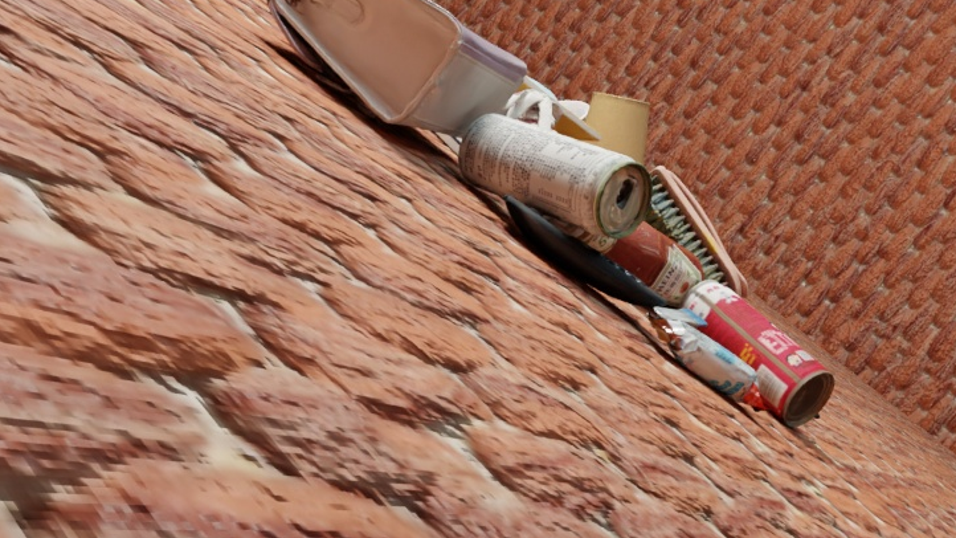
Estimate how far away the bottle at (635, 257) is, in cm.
96.9
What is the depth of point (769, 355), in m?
0.95
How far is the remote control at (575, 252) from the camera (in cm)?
84.4
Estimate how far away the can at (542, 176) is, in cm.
86.7
